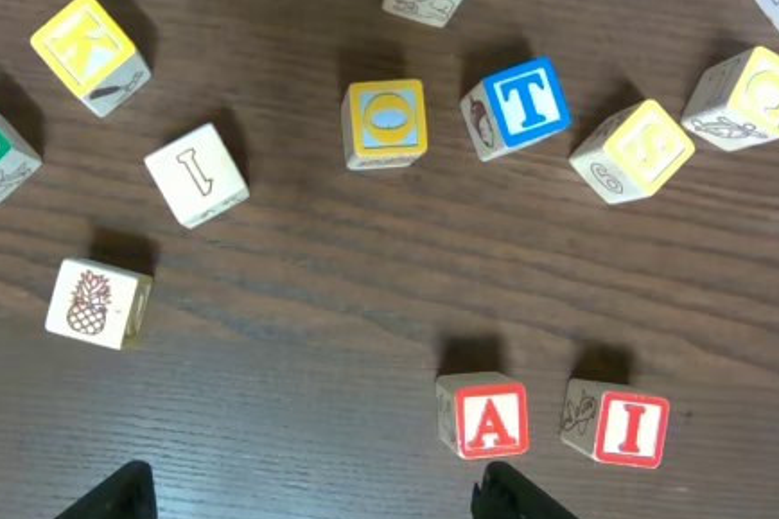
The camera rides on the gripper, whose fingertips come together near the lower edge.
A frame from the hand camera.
<question>Say whether the arm needs to shift left or right to align with the cube at [636, 151].
a) left
b) right</question>
<answer>b</answer>
<question>I need to line up with the pineapple block at [101, 291]. How far sideways?
a) right: 0.081 m
b) left: 0.081 m</question>
<answer>b</answer>
<question>Tell me how much farther the gripper must advance to line up with the pineapple block at [101, 291].
a) 0.132 m
b) 0.063 m
c) 0.275 m</question>
<answer>a</answer>
<question>In the wrist image, what vertical offset does the cube at [636, 151] have from the end effector's pointing axis?</question>
<answer>Up: 0.018 m.</answer>
<question>Along the approach axis only, how far from the fingertips to the cube at [636, 151]?
a) 0.245 m
b) 0.169 m
c) 0.080 m
d) 0.116 m</question>
<answer>b</answer>
